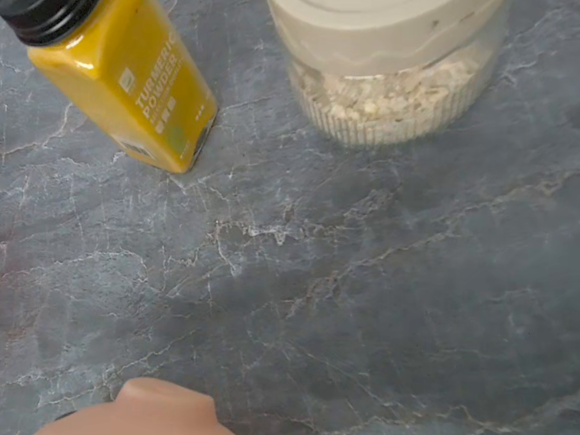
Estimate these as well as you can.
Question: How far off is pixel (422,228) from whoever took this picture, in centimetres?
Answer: 19.4

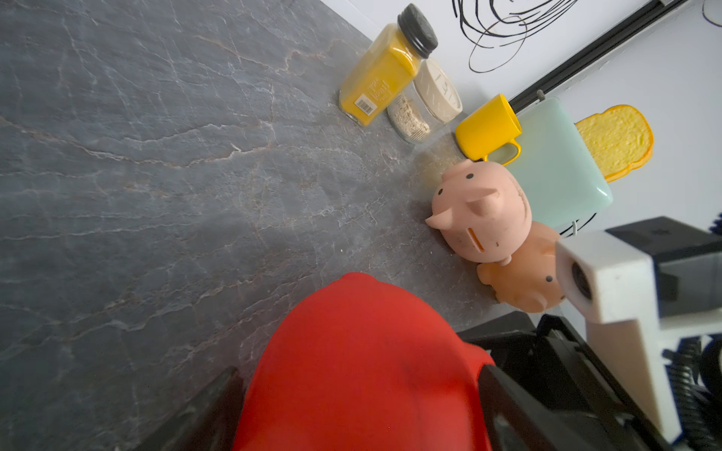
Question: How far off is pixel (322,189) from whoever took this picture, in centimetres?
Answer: 22.4

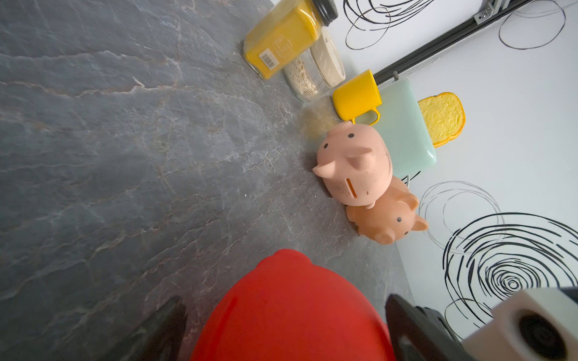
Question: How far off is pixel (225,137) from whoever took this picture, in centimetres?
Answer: 18.6

